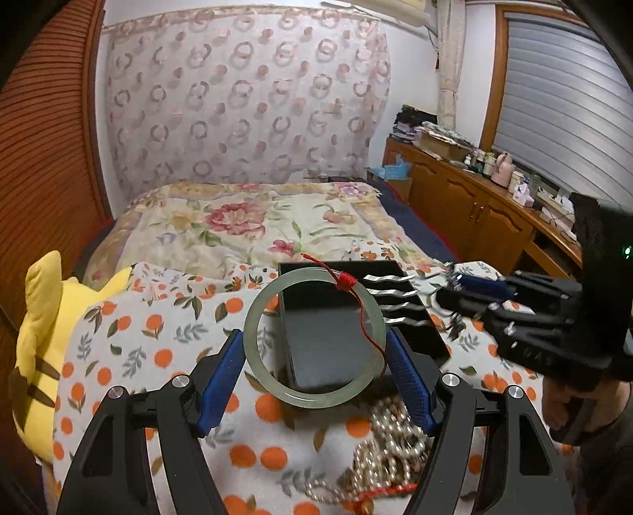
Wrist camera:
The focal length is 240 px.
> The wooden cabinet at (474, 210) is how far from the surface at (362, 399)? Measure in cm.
A straight line from the surface at (362, 399) to the wooden cabinet at (474, 210) would be 149.7 centimeters long.
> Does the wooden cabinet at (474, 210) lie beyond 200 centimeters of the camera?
No
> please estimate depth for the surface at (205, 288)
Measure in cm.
The camera is separated from the surface at (205, 288) by 55.6 centimeters.
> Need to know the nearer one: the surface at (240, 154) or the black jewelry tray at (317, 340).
Of the surface at (240, 154) and the black jewelry tray at (317, 340), the lower depth value goes to the black jewelry tray at (317, 340).
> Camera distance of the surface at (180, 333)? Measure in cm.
The surface at (180, 333) has a depth from the camera of 22.0 centimeters.
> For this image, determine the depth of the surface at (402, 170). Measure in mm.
From the lens, the surface at (402, 170) is about 1718 millimeters away.
